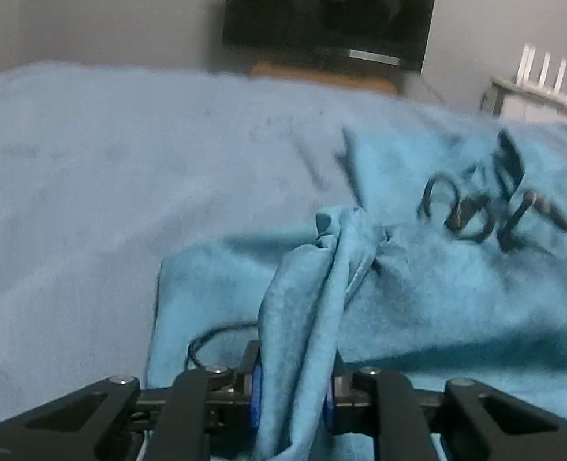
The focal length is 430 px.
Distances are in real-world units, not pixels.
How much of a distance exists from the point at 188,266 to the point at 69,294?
77mm

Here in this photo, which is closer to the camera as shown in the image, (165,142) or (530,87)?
(165,142)

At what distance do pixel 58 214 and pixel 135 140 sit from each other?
17.6cm

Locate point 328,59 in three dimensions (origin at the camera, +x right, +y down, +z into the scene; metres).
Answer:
(0.180, -0.707, 1.684)

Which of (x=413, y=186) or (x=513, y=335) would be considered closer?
(x=513, y=335)

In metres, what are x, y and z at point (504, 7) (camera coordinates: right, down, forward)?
(0.960, -0.995, 1.537)

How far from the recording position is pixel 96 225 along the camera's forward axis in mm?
303

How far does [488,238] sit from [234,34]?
156.6 centimetres

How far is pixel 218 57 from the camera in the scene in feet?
6.059

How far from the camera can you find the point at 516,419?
0.080 metres

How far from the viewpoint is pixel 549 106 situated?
1519 mm

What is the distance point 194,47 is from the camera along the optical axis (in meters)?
1.836

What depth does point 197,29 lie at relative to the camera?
180.0 cm

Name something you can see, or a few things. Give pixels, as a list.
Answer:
- teal garment (481,300)

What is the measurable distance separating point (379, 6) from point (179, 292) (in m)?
1.615

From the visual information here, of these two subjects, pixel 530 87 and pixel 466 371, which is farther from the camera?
pixel 530 87

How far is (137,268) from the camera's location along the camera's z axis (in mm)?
272

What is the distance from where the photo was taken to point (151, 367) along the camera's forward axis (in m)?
0.200
